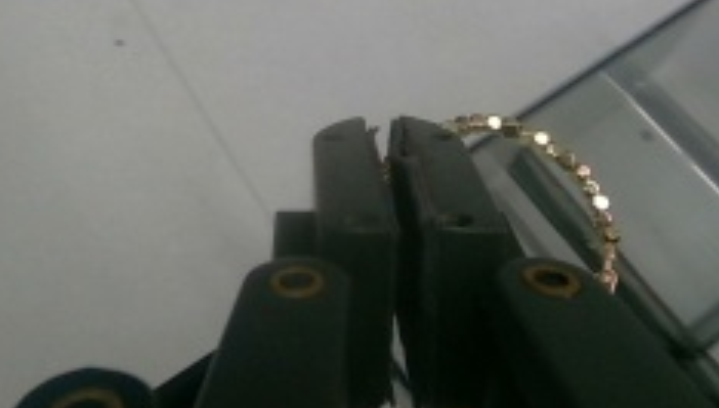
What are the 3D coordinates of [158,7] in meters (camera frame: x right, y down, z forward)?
(-0.065, -0.063, 0.206)

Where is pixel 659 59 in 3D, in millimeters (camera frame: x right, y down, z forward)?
(85, -41, 191)

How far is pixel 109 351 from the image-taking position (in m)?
0.17

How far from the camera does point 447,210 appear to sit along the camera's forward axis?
0.264 ft

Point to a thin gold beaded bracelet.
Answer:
[563, 173]

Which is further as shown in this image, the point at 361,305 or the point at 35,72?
the point at 35,72

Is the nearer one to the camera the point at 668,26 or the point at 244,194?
the point at 668,26

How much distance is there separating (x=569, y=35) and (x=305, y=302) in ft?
0.55

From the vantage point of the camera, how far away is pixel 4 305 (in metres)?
0.17

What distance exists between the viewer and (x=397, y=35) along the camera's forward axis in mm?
206

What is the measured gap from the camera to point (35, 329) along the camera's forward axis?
172mm

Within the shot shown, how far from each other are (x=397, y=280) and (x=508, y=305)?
0.85 inches

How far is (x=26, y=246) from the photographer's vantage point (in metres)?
0.18

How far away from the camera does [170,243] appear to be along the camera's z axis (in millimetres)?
180

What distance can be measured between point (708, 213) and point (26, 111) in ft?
0.65

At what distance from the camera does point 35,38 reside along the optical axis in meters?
0.20

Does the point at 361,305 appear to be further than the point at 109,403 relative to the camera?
Yes

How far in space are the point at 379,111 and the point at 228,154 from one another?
0.05 metres
